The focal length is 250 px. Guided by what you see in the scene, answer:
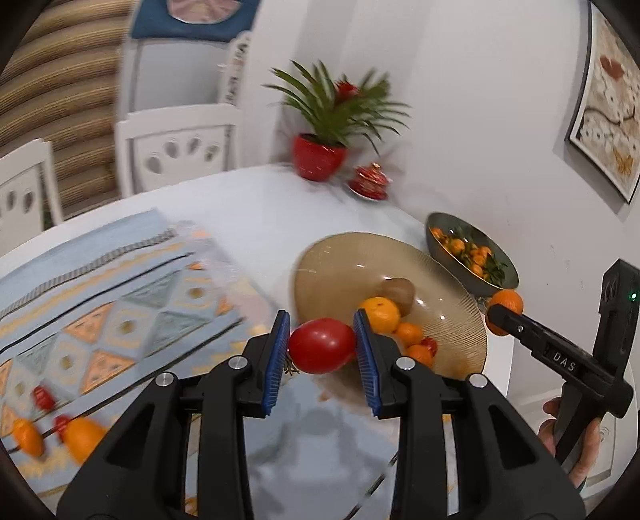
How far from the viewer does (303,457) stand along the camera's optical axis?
17.0 centimetres

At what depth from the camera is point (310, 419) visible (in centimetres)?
20.2

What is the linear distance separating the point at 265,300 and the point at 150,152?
49.5 centimetres

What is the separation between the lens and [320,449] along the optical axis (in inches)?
7.10

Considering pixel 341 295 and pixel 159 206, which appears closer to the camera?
pixel 341 295

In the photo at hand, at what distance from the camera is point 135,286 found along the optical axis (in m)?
0.248

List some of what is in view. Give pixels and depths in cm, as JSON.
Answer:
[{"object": "smooth red tomato-like fruit", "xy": [322, 344], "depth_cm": 10.9}, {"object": "pale blue patterned table runner", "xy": [120, 304], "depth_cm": 22.2}, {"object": "brown kiwi", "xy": [396, 294], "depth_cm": 32.9}]

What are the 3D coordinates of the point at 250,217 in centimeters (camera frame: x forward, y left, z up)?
(45.7, 13.3, 7.5)

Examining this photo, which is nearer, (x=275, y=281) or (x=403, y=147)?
(x=275, y=281)

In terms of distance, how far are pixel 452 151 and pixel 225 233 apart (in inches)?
22.65

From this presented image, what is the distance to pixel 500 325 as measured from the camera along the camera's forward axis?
0.165 metres

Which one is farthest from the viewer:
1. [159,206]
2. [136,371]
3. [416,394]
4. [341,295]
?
[159,206]

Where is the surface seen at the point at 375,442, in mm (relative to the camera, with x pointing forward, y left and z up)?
(192, -56, -187)

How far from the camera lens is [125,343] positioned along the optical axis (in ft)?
0.639

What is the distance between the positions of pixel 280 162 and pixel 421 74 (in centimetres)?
50.2

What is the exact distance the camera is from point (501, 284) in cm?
43.7

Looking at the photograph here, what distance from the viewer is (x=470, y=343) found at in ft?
0.910

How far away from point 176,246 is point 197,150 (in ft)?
1.275
